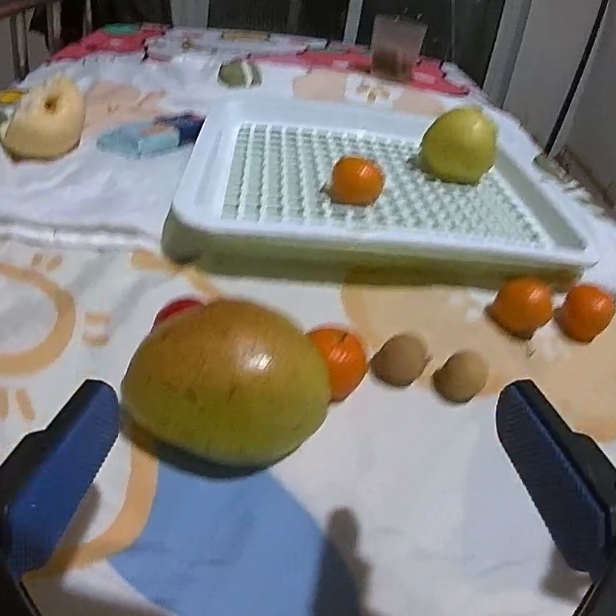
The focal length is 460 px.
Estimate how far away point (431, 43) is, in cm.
202.3
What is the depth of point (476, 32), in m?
1.963
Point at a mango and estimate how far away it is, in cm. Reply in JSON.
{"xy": [229, 385], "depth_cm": 15.2}
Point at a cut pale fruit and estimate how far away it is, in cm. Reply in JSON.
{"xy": [44, 117], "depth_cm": 34.0}
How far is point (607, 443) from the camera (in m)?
0.205
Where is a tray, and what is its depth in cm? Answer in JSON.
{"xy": [195, 179], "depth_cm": 30.0}
